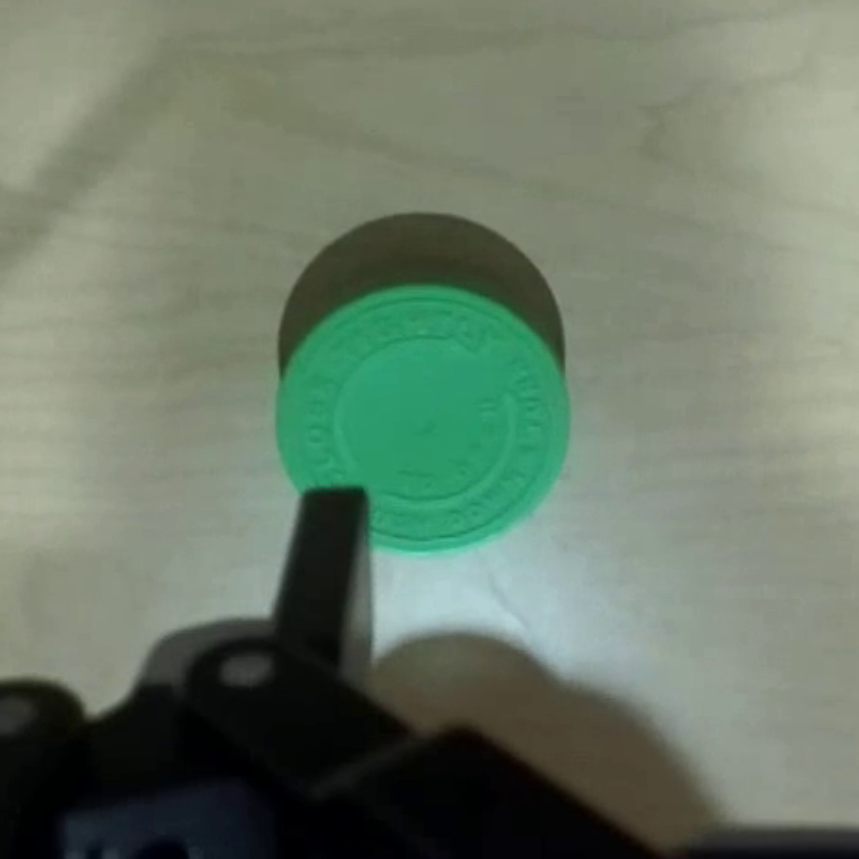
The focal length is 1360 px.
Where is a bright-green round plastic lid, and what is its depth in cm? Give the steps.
Pixel: (420, 394)
Opposite edges: (278, 418), (568, 418)
Apparent size = 568 - 278 = 290 px
Real size ≈ 6.7 cm
Depth = focal length * real size / apparent size = 1360 * 6.7 / 290 = 31.4 cm
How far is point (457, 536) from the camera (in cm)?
32.3
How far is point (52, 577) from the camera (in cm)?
34.7
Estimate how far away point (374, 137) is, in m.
0.312
